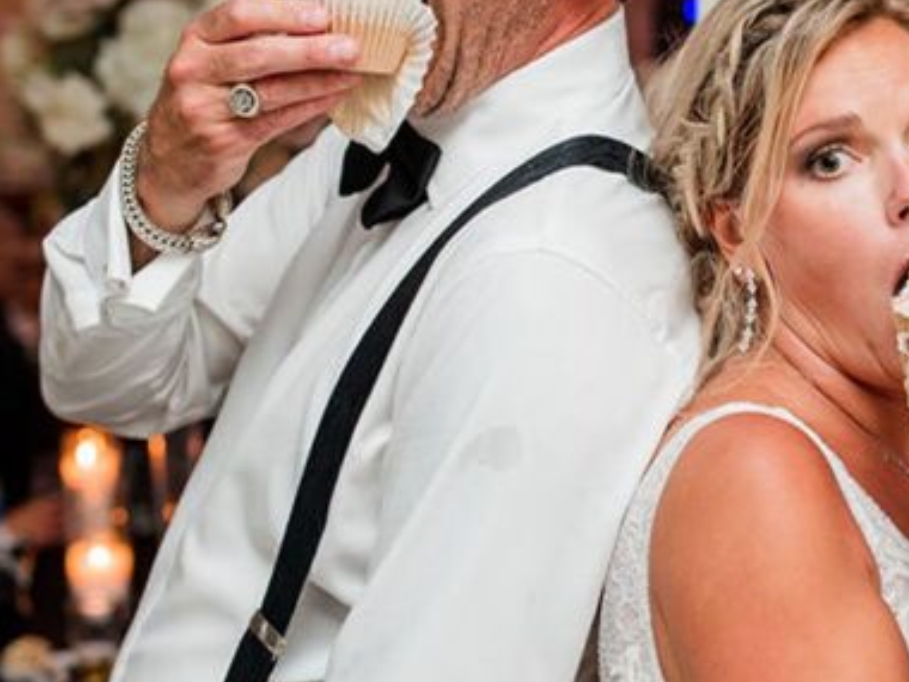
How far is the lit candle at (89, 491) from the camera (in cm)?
391.6
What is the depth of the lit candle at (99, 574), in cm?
365.4
